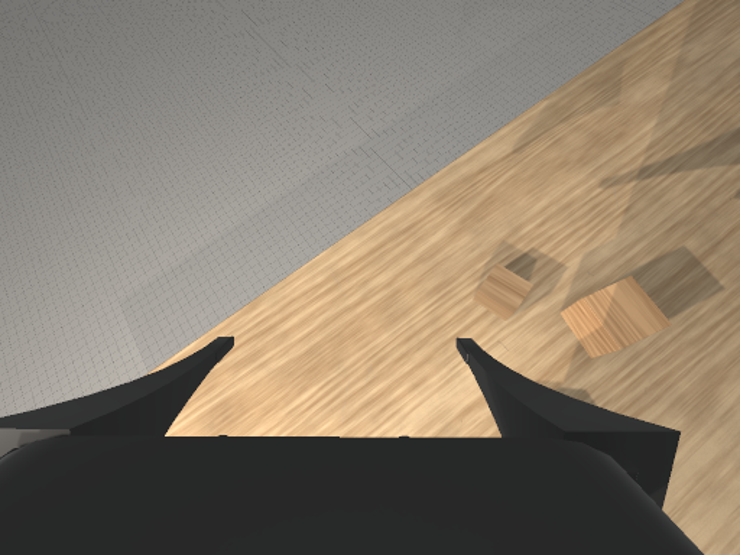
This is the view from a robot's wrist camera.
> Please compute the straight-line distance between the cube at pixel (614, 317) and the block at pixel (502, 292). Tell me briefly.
I get 3.0in.
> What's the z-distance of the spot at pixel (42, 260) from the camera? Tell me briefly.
Close to 60.6in.
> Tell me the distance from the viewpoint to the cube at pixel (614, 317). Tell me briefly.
Somewhere near 9.5in.
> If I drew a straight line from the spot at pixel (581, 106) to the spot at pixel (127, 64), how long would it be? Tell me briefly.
They're about 101.9in apart.
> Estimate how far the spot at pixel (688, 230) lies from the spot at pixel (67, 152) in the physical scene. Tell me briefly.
That's roughly 98.0in.
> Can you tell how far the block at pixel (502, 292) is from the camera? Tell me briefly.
About 10.8in from the camera.
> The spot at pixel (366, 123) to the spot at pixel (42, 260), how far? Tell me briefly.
Approximately 64.0in.
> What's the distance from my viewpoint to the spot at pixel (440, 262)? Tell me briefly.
I'd estimate 12.5in.
